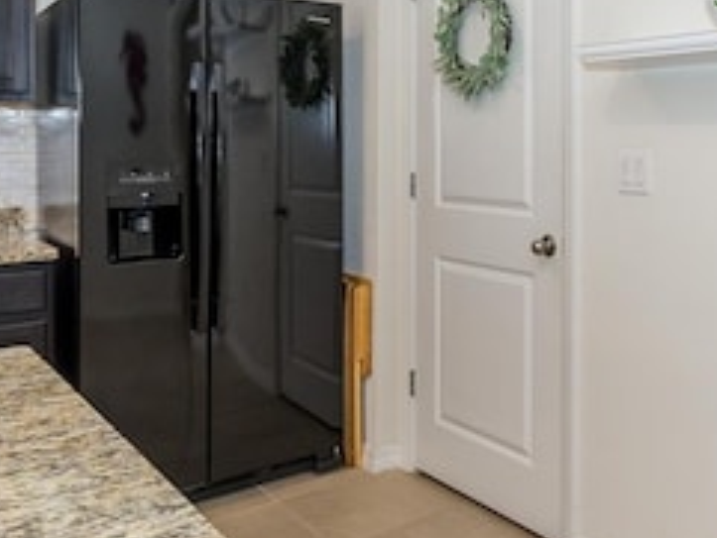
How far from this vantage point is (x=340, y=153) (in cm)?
324

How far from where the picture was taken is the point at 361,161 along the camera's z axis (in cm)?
336

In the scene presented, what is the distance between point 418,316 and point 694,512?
136 centimetres

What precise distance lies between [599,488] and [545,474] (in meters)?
0.27

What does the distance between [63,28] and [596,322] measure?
197 centimetres

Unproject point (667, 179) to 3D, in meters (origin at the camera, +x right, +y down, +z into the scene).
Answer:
(0.82, -0.23, 2.10)

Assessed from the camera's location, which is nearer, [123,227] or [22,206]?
[123,227]

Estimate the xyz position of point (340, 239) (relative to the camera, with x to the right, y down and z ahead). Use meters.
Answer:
(-0.04, -0.13, 3.27)

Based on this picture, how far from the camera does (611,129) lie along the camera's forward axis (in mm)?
2260

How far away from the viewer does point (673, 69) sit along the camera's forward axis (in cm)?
204

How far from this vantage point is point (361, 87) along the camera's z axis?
10.9 ft

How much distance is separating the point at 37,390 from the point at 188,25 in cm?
190

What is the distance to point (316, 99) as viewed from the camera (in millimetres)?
3158

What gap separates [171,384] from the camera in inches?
121

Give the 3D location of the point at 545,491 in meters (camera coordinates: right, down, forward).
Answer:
(0.61, 0.70, 2.71)

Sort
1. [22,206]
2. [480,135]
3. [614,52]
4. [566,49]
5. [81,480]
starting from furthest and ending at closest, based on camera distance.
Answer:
[22,206] > [480,135] > [566,49] > [614,52] > [81,480]

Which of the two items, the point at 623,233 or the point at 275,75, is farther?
the point at 275,75

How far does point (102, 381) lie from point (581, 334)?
60.9 inches

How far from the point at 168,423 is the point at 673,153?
75.7 inches

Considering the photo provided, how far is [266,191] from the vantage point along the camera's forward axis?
312cm

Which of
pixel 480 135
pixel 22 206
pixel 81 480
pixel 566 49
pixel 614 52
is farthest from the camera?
pixel 22 206

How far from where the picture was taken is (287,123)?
3.11 meters

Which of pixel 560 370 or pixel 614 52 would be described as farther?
pixel 560 370
